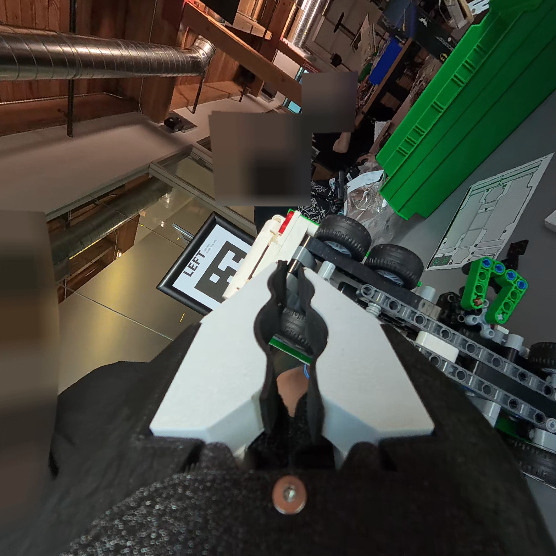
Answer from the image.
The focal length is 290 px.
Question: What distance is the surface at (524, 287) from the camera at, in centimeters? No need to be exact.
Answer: 15 centimeters

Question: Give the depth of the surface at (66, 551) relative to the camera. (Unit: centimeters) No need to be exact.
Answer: 4 centimeters

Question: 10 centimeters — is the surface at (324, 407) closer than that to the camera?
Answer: Yes

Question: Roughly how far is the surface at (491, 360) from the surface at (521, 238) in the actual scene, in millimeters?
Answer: 221 millimeters

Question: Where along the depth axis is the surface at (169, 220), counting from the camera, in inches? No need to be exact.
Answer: 114 inches

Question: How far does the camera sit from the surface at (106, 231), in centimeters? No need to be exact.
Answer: 350 centimeters

